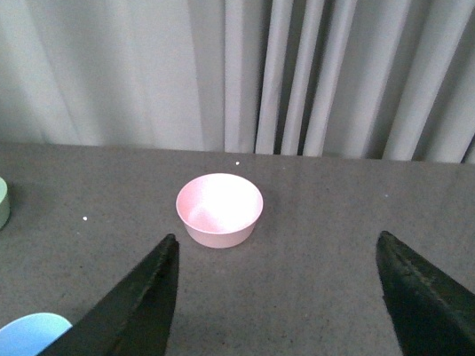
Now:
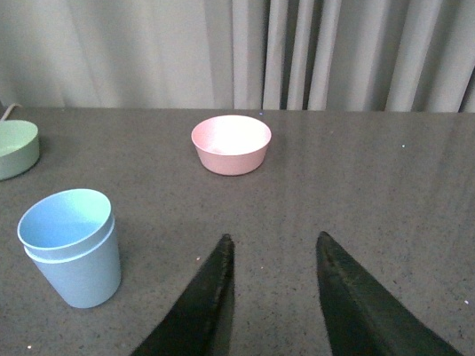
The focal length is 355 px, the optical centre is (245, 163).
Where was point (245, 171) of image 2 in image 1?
[233, 244]
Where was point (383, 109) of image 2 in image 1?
[382, 154]
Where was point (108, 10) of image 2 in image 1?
[88, 47]
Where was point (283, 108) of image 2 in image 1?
[277, 152]
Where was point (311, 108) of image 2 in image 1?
[307, 154]
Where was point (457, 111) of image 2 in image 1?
[460, 161]
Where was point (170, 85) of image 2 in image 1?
[156, 125]
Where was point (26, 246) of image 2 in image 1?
out of view
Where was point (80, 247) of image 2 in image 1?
out of view
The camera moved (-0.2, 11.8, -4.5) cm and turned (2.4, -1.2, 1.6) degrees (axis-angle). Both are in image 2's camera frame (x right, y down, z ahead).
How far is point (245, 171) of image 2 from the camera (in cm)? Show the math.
Match in image 1: (233, 244)
Lens distortion: small
Corrected for the turn = (233, 244) rotated by (-2.4, 1.2, -1.6) degrees = (243, 260)
Parallax in y = 260 - 171 = 89 px
Pixels from centre = 260 - 163 = 97 px
Depth = (focal length · move down - pixels from centre · move ahead) / parallax = (355 · 11.8 - 97 · (-4.5)) / 89 = (4189 - (-436.5)) / 89 = 4625.5 / 89 = 52.0 cm
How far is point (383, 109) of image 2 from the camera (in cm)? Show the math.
Match in image 1: (382, 154)
Lens distortion: small
Corrected for the turn = (382, 154) rotated by (-2.4, 1.2, -1.6) degrees = (390, 165)
Parallax in y = 165 - 109 = 56 px
Pixels from centre = 165 - 163 = 2 px
Depth = (focal length · move down - pixels from centre · move ahead) / parallax = (355 · 11.8 - 2 · (-4.5)) / 56 = (4189 - (-9)) / 56 = 4198 / 56 = 75.0 cm
